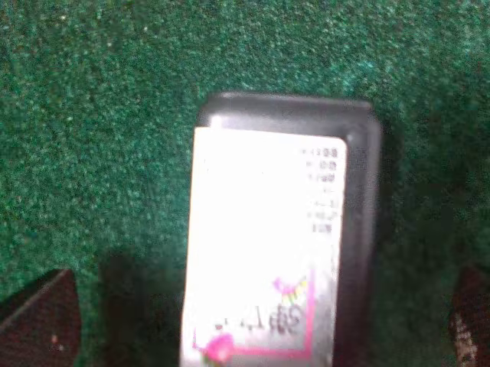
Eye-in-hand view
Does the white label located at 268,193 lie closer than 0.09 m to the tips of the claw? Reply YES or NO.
YES
